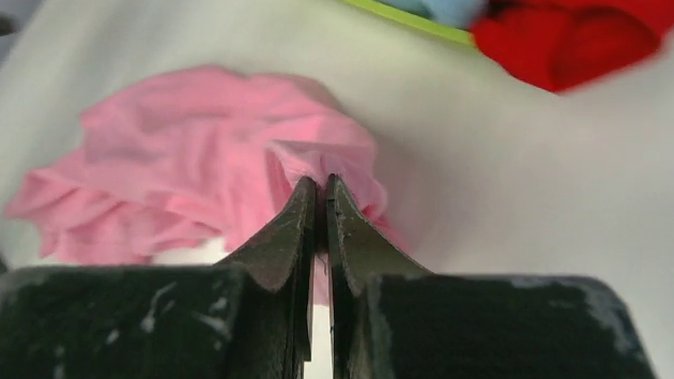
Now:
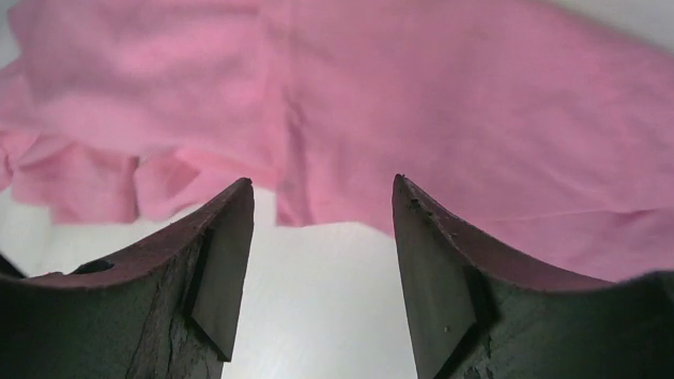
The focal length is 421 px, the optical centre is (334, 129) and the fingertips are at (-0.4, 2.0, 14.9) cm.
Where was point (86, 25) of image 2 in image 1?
[134, 122]
